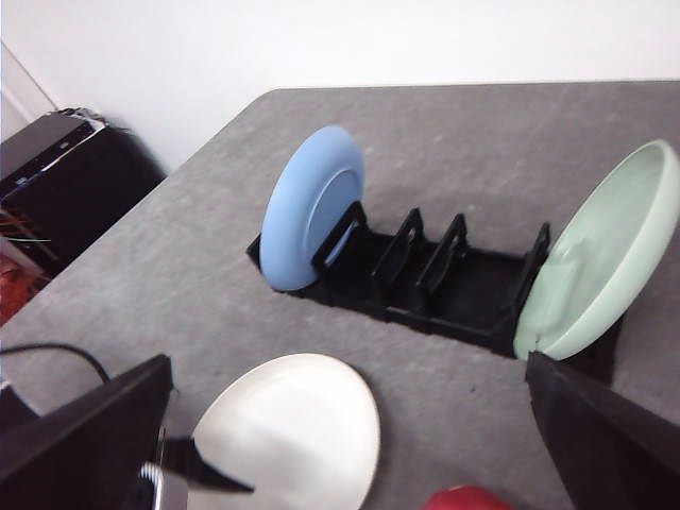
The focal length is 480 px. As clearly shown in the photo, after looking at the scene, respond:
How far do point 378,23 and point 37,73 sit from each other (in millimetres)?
1554

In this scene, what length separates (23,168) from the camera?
1.454 m

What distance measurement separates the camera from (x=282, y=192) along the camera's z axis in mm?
464

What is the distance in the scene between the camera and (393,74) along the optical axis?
906 millimetres

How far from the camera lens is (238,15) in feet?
3.318

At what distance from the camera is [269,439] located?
48.4 centimetres

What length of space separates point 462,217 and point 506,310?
4.19 inches

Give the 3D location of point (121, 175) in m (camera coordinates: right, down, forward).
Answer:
(-0.794, -0.272, 1.686)

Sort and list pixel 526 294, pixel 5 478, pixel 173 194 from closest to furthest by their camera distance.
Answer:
pixel 5 478, pixel 526 294, pixel 173 194

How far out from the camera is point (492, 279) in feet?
1.703

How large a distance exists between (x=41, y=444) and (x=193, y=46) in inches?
49.50

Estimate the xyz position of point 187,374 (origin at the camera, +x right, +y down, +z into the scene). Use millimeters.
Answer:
(-197, 147, 587)

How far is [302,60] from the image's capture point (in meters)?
1.005

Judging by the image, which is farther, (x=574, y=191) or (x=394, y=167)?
(x=394, y=167)

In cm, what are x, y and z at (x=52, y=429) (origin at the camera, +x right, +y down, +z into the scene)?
(-4.7, 2.8, 7.7)

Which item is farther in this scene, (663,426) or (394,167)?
(394,167)

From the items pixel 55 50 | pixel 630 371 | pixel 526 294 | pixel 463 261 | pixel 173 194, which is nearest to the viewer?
pixel 630 371

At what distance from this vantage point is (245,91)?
3.894ft

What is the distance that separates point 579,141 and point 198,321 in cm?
55.6

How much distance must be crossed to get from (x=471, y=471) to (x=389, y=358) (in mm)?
138

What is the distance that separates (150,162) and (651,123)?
1.651 metres

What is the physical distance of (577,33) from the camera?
2.222ft

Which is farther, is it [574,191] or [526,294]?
[574,191]
